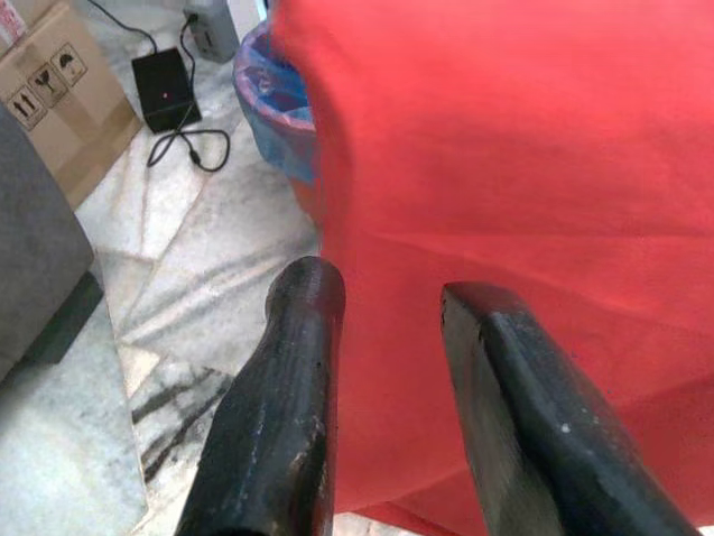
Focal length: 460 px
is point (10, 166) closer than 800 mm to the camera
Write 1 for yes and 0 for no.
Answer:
1
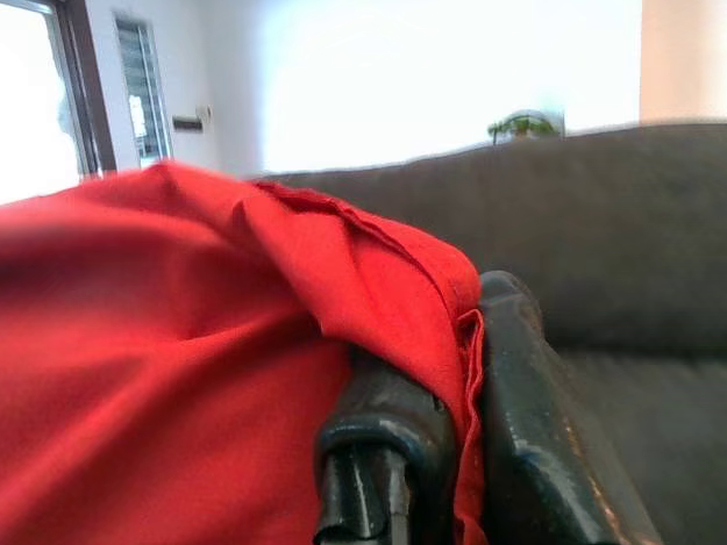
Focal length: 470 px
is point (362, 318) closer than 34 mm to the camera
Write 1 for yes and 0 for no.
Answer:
0
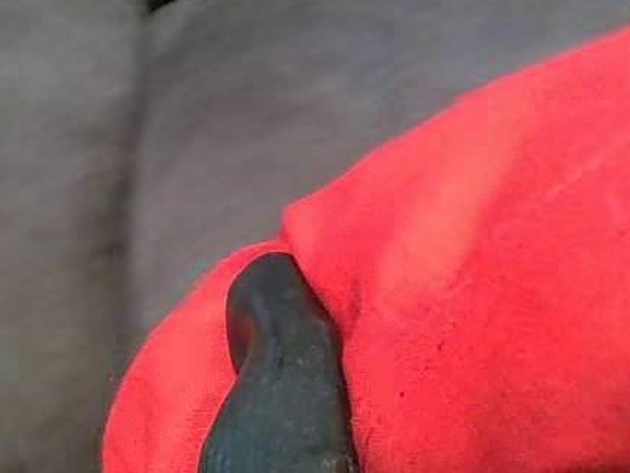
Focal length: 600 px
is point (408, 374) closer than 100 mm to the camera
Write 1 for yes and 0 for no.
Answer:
1
